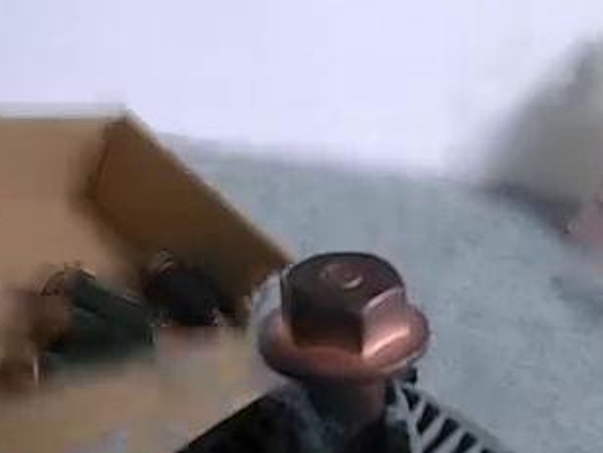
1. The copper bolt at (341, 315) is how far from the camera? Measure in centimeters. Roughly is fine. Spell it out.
twelve centimetres
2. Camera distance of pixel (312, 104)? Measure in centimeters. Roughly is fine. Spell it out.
fifty-four centimetres
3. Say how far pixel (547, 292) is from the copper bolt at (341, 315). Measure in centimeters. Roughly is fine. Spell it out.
thirty-nine centimetres
